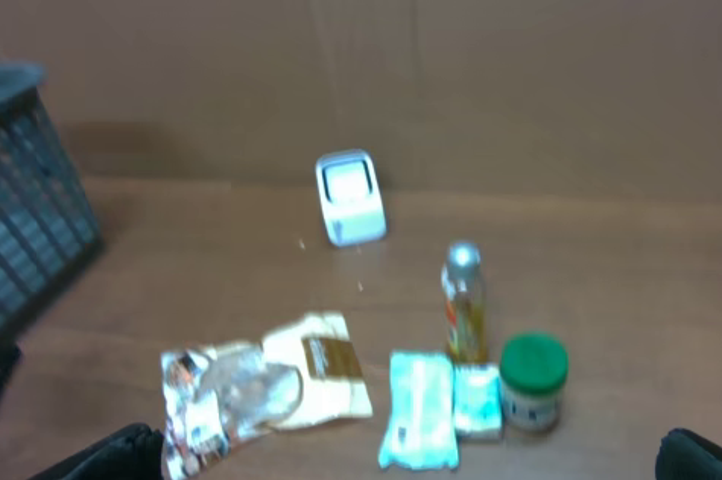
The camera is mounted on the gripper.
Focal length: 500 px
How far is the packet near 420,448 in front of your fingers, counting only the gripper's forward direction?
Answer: The packet near 420,448 is 12.0 in ahead.
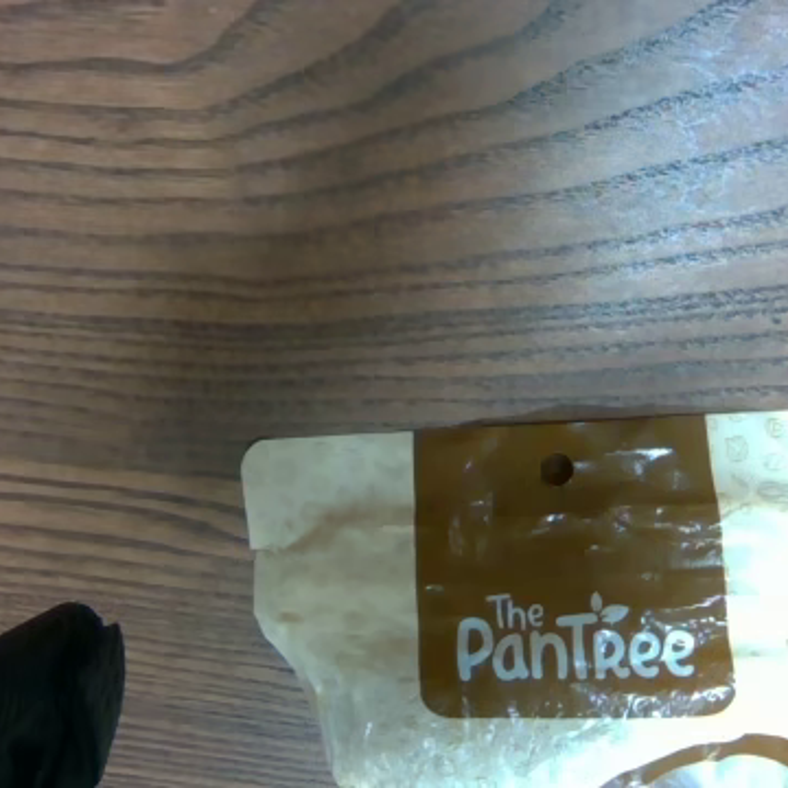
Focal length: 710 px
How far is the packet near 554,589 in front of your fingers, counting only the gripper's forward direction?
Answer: The packet near 554,589 is 2.2 in ahead.
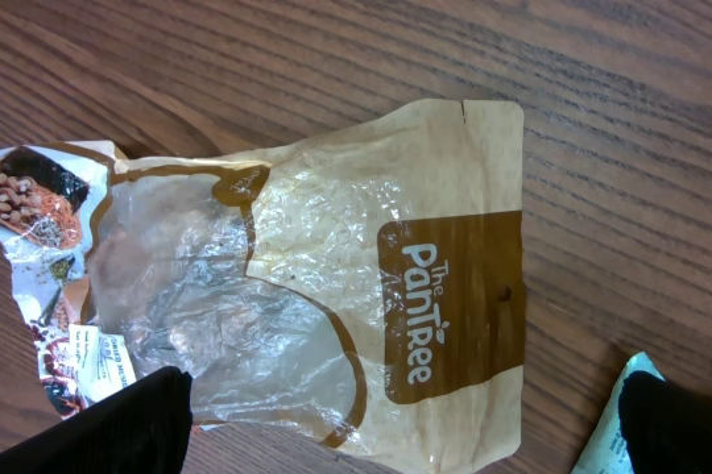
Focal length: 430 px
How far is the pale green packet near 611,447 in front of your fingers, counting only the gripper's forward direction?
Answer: The pale green packet near 611,447 is 1.8 in ahead.
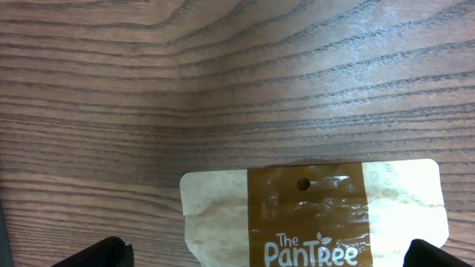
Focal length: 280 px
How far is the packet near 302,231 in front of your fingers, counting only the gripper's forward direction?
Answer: The packet near 302,231 is 2.2 in ahead.
